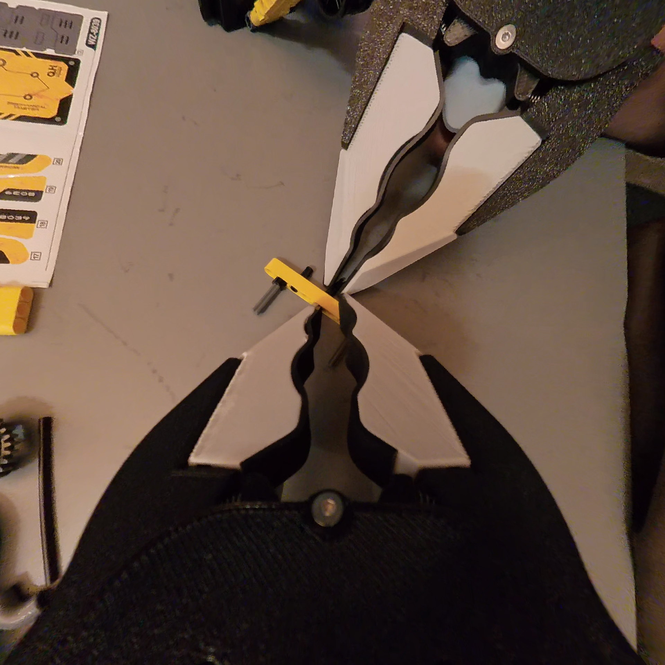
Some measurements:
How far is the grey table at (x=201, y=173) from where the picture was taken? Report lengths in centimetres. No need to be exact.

Roughly 17 centimetres.

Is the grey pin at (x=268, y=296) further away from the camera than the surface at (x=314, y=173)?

No

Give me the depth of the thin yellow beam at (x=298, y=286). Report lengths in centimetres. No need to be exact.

Close to 15 centimetres.

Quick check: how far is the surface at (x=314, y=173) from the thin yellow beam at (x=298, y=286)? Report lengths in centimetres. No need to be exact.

Estimated: 8 centimetres.

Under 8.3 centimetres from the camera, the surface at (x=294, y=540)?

Yes

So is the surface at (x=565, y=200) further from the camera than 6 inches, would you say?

Yes

